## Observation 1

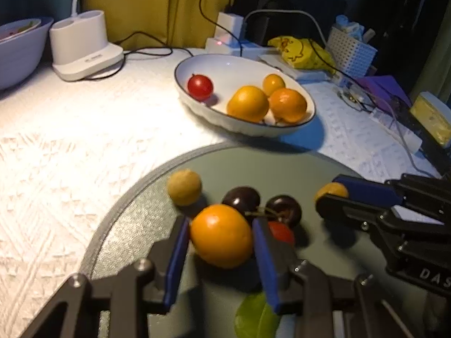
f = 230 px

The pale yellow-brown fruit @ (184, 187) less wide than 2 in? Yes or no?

Yes

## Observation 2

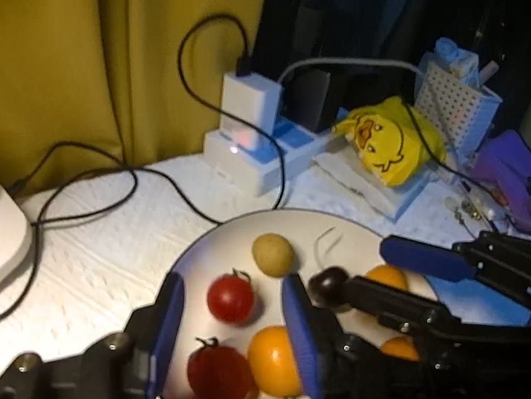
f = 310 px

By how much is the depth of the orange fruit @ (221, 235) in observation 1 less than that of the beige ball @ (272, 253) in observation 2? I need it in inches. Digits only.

2.8

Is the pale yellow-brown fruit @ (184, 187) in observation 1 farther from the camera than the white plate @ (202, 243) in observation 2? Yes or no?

No

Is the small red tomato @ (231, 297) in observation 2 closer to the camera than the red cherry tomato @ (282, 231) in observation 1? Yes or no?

No

